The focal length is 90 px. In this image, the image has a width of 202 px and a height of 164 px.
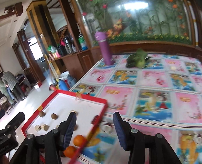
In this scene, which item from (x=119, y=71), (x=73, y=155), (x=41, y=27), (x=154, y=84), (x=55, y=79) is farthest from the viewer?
(x=55, y=79)

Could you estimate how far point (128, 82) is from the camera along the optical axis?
37.4 cm

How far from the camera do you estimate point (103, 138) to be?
7.74 inches

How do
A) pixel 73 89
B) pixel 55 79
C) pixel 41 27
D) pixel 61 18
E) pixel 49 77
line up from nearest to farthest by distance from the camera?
1. pixel 73 89
2. pixel 41 27
3. pixel 55 79
4. pixel 49 77
5. pixel 61 18

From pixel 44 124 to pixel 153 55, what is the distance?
716 millimetres

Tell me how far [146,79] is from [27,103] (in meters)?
2.964

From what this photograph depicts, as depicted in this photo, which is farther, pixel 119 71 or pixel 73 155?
pixel 119 71

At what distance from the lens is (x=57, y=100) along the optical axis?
1.196ft

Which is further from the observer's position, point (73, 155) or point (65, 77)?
point (65, 77)

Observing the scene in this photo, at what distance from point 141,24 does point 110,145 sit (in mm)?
1423

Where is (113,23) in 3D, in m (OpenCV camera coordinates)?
(0.199, -0.900, 1.143)

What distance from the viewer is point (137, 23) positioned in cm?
102.4

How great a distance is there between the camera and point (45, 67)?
3732 mm

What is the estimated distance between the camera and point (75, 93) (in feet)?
1.096

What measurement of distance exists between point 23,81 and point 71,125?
166.33 inches

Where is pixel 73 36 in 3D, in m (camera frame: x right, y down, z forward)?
(-0.471, -0.839, 1.428)

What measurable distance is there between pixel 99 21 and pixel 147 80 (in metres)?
1.314

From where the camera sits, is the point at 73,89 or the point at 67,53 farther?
the point at 67,53

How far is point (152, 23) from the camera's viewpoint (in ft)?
3.034

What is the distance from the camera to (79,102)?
326 millimetres

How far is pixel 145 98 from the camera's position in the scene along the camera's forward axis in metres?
0.273

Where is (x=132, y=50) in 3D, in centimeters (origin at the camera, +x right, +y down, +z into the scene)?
(45.6, -47.0, 120.6)

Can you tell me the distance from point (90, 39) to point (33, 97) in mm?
2354
